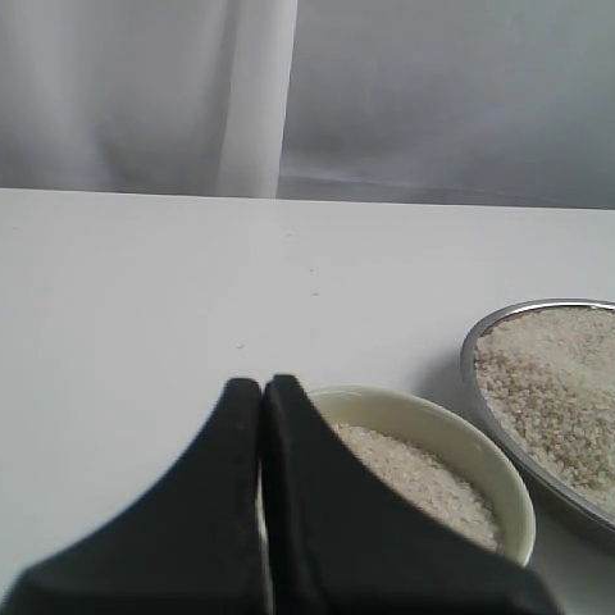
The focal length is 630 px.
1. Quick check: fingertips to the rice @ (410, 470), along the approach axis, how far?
About 16.5 cm.
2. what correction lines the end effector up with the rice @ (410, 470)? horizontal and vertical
The offset is 7.6 cm right and 13.1 cm down.
